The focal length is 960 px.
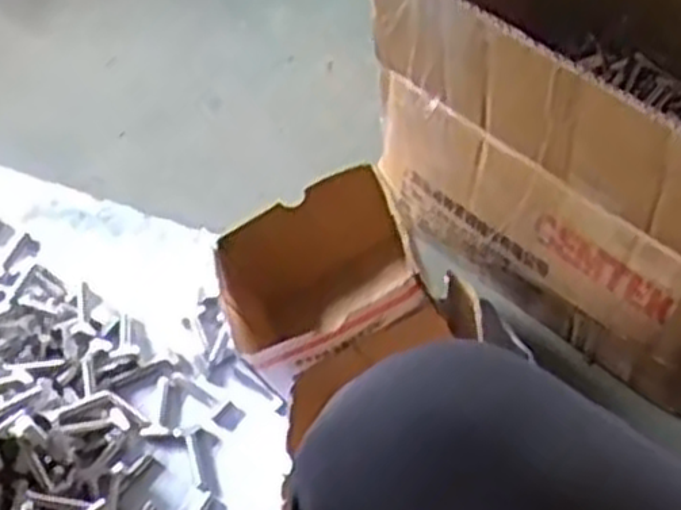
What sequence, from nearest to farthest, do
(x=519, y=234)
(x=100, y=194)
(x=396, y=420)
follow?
1. (x=396, y=420)
2. (x=519, y=234)
3. (x=100, y=194)

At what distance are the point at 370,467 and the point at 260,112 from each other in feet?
2.34

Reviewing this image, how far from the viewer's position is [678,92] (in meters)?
0.79

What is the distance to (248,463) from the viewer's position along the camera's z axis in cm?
75.2

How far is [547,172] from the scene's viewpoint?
0.69m

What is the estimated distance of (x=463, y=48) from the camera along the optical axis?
0.67 meters

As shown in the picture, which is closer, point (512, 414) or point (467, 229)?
point (512, 414)

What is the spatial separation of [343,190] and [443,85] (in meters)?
0.11

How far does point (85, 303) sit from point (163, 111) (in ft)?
0.81

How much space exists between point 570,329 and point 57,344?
16.43 inches

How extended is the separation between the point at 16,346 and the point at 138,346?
0.09m

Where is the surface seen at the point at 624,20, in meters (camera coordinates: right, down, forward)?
(0.242, -0.198, 0.818)

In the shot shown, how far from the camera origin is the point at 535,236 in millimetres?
739

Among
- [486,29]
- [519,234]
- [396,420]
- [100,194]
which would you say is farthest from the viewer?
[100,194]

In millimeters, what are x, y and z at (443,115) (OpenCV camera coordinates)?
(80, -105, 745)

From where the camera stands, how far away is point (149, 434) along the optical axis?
0.76 m

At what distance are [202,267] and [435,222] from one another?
20.6cm

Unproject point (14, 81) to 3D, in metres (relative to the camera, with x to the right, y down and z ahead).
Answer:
(-0.318, -0.167, 1.026)

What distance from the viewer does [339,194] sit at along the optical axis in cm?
76.4

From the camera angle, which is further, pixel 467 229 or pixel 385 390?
pixel 467 229

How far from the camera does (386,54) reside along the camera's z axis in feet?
2.48

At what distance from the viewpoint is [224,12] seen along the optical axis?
1068 millimetres

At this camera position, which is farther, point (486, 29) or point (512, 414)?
point (486, 29)
